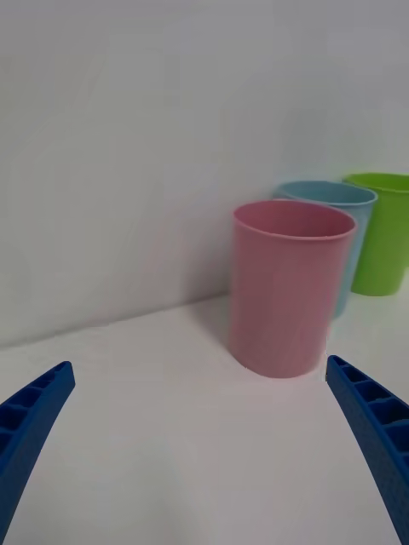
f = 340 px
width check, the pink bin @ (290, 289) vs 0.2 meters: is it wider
no
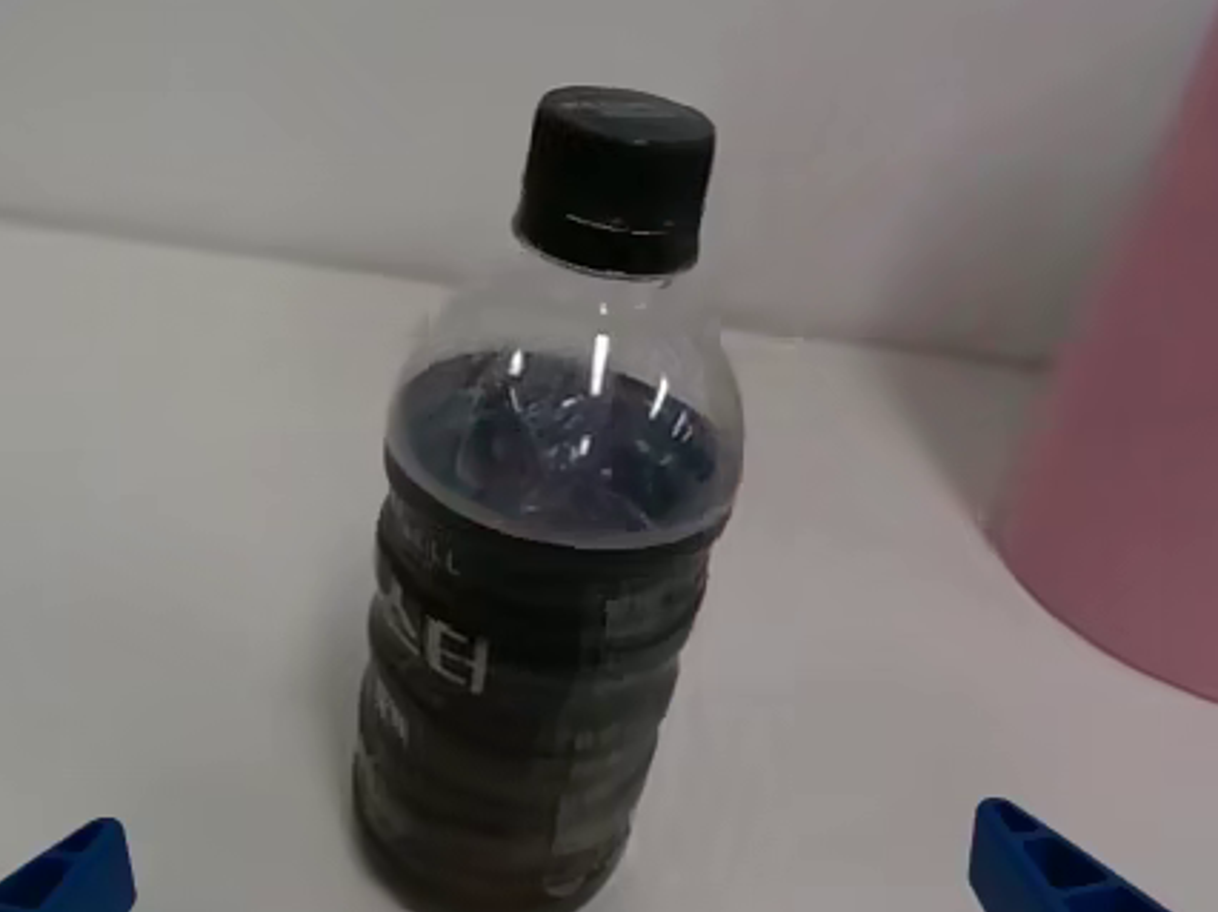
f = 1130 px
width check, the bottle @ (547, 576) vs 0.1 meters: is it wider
no
